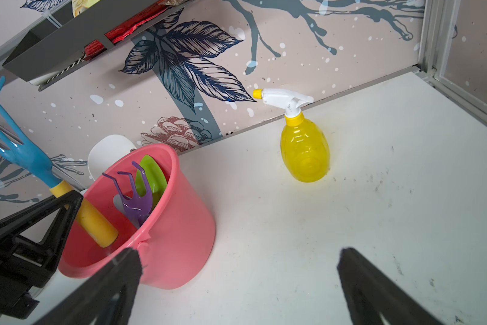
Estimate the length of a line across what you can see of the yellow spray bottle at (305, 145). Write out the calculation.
Real size ≈ 18.3 cm
Edges: (278, 88), (321, 178)
Size in the image = √((321 - 278)² + (178 - 88)²) = 100 px
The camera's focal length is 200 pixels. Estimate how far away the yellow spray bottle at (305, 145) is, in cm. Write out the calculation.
Depth = focal length · real size / size in the image = 200 · 18.3 / 100 = 36.6 cm
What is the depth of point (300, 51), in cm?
53.0
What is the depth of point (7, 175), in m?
0.645
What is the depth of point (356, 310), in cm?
8.2
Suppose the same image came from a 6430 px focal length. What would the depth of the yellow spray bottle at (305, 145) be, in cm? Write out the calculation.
Depth = focal length · real size / size in the image = 6430 · 18.3 / 100 = 1176.7 cm
